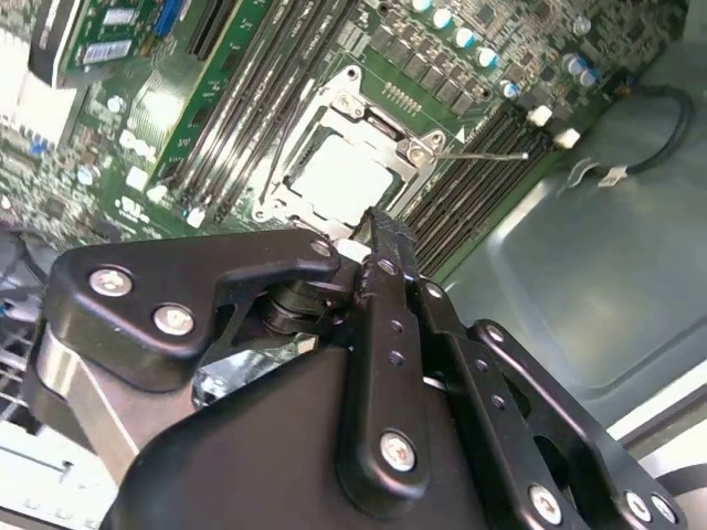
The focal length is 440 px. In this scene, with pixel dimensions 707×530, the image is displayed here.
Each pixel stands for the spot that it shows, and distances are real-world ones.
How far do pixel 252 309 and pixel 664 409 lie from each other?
123 mm

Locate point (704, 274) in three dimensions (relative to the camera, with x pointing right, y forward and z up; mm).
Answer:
(119, 146, -4)

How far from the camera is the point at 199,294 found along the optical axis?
0.251 feet

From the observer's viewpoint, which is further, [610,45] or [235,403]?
[610,45]

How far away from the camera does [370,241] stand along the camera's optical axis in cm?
14.4

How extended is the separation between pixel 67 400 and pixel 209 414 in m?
0.027

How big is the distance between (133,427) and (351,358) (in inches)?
1.52

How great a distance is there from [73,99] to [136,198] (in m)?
0.059

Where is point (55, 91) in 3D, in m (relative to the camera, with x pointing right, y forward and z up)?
(-0.147, 0.215, 0.086)

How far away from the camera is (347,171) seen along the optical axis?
237 mm

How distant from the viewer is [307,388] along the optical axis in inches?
2.91

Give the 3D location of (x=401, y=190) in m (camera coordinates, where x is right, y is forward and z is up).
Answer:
(0.028, 0.244, 0.040)

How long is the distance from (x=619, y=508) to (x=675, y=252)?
118 millimetres

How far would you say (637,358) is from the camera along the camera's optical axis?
149 mm

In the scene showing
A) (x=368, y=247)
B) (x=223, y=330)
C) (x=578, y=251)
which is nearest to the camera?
(x=223, y=330)

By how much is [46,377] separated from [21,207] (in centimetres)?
24.0

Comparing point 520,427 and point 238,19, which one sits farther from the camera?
point 238,19

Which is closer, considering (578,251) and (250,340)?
(250,340)

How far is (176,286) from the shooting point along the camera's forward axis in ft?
0.248

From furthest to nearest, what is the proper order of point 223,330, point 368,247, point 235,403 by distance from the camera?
point 368,247, point 223,330, point 235,403

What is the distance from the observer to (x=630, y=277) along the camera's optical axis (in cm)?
17.0

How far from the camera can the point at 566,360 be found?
17.4 cm

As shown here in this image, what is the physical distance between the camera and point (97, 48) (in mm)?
164
